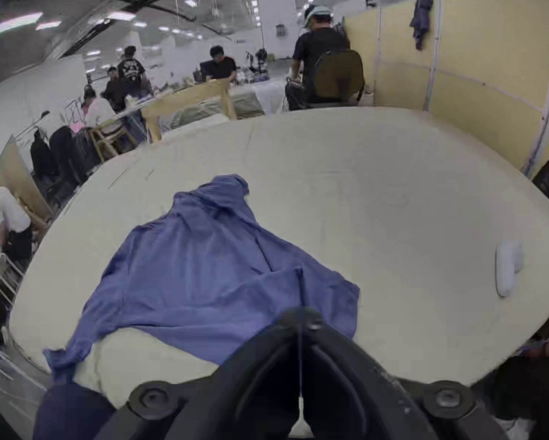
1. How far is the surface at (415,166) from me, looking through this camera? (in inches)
19.3 inches
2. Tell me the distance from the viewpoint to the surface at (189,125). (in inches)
52.4 inches
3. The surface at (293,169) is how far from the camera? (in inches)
21.9 inches
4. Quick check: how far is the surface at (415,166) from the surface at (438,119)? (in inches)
26.6 inches
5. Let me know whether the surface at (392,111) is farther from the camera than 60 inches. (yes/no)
No
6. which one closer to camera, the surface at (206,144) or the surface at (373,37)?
The surface at (206,144)
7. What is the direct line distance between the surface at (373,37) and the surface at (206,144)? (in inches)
94.2 inches
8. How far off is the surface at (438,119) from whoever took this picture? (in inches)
31.5 inches
